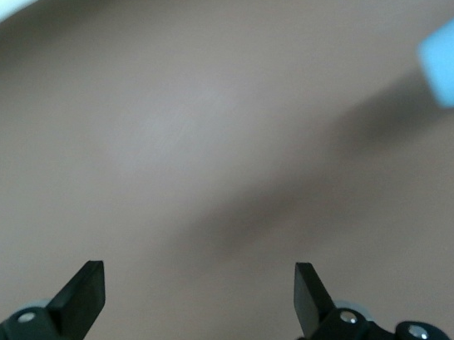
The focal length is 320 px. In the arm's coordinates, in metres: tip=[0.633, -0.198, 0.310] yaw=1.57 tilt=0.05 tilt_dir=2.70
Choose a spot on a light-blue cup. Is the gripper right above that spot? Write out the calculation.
Light-blue cup: pixel (452, 52)
Going straight down, the gripper lands at: (209, 182)
Error right in the picture ~ 0.227 m
Error up in the picture ~ 0.140 m
Picture right, in the arm's axes = (cos(yaw), sin(yaw)) = (cos(1.57), sin(1.57)) = (0.001, 1.000)
Picture up, in the arm's axes = (-sin(yaw), cos(yaw)) = (-1.000, 0.001)
Move = error right * picture right + error up * picture up = 0.227 * (0.001, 1.000) + 0.140 * (-1.000, 0.001) = (-0.140, 0.227) m
Target = tip + move = (0.633, -0.198) + (-0.140, 0.227) = (0.493, 0.029) m
Length of the move = sqrt((-0.140)**2 + 0.227**2) = 0.267 m
Lined up (within 0.02 m)? 0.267 >= 0.02, so no
